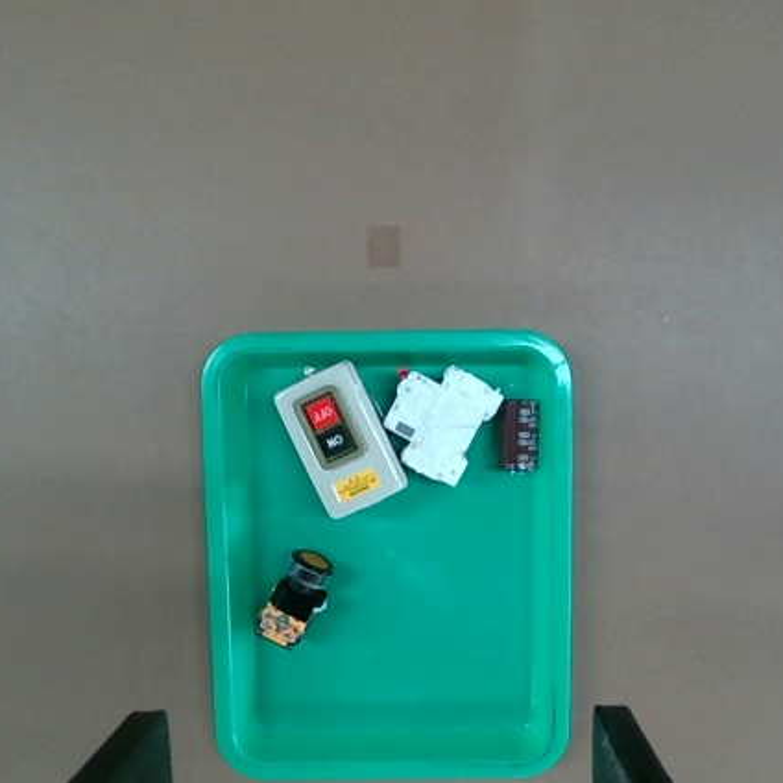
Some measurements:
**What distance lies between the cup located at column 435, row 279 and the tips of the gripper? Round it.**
I don't see the cup anywhere in the frame.

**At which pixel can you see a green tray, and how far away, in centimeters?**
column 386, row 732, 56 cm

